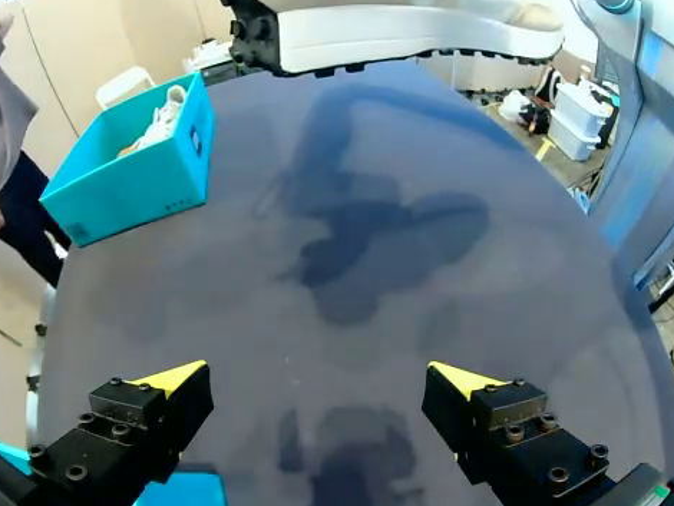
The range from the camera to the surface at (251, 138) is 59.5 centimetres.
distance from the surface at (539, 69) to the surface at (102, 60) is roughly 395.2 centimetres
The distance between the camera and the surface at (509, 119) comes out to 207.3 centimetres.
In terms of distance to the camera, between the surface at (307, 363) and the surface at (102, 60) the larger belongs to the surface at (102, 60).
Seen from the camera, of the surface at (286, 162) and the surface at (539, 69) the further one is the surface at (539, 69).
